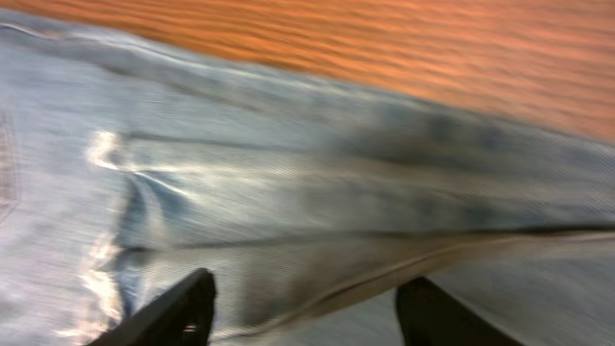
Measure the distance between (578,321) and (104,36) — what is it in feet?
0.867

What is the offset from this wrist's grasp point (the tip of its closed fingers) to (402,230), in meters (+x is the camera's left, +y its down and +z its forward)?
(-0.039, -0.011, 0.030)

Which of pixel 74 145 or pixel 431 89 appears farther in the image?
pixel 74 145

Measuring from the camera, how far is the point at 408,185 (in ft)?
0.409

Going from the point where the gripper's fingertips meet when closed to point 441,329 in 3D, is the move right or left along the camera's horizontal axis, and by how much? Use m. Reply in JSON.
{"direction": "right", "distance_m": 0.029}

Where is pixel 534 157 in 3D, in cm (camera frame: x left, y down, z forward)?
(-8.2, -0.5, 11.0)

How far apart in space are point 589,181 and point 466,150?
1.54 inches

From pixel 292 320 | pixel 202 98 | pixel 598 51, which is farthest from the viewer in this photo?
pixel 202 98

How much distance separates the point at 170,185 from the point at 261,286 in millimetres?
71

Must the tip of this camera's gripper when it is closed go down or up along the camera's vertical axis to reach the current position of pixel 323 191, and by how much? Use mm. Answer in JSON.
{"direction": "up", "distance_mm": 26}

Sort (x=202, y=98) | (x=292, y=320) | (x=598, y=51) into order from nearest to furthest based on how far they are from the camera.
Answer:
(x=598, y=51) < (x=292, y=320) < (x=202, y=98)

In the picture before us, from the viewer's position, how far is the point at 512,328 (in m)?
0.111

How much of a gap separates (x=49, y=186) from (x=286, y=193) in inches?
5.90

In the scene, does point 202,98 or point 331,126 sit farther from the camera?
point 202,98

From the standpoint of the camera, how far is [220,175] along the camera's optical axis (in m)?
0.156

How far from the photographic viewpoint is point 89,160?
6.99 inches

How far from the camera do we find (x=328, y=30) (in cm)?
13.8

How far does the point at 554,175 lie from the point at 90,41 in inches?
9.73

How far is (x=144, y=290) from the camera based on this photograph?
0.167 m

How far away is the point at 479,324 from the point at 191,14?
0.591 feet

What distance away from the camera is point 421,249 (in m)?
0.122

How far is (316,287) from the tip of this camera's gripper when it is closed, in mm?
45

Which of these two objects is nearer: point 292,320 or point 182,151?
point 292,320

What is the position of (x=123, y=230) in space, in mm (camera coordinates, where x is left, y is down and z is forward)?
(100, 32, 171)

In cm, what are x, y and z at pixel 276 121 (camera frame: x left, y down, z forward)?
(1.3, -2.3, 14.6)

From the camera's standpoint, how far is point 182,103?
165 millimetres

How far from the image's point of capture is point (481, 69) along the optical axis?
0.381ft
